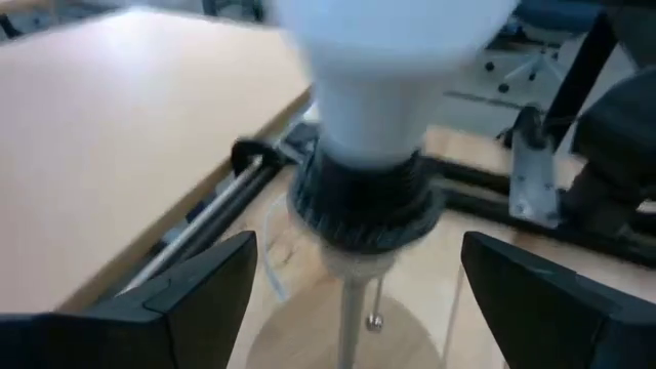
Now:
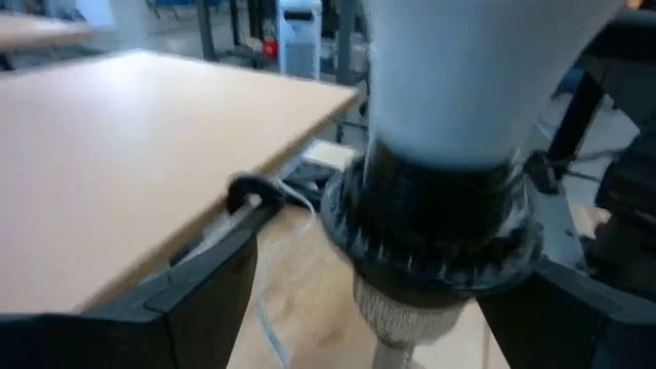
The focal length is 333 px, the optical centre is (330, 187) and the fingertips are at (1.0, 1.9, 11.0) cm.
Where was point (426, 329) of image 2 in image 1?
[371, 271]
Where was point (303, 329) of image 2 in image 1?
[302, 273]
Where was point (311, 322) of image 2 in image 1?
[308, 266]
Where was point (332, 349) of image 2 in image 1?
[325, 286]
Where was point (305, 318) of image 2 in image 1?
[304, 263]
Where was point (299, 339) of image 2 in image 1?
[298, 281]
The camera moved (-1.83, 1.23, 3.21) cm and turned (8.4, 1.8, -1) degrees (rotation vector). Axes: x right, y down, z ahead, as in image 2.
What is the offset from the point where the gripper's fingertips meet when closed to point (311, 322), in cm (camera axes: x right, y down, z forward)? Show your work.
Match in image 1: (308, 266)
Lens distortion: small
Without the rotation = (308, 266) rotated by (-8.4, -1.8, 1) degrees = (294, 320)
Disparity in x = 294 - 311 = -17 px
Pixels from centre = 294 - 330 = -36 px
Depth = (focal length · move right - pixels from centre · move ahead) / disparity = (333 · (-1.83) - (-36) · 3.21) / (-17) = (-609.39 - (-115.56)) / (-17) = -493.83 / (-17) = 29.0 cm
Right of the camera = (x - centre x) · depth / focal length = (311 - 330) · 29.0 / 333 = -1.7 cm
Down from the camera = (y - centre y) · depth / focal length = (322 - 187) · 29.0 / 333 = 11.8 cm
From the fingertips = (right, down, depth) - fingertips = (-1.7, 11.8, 29.0) - (1.0, 1.9, 11.0) = (-2.7, 9.9, 18.0) cm
Between the fingers? no
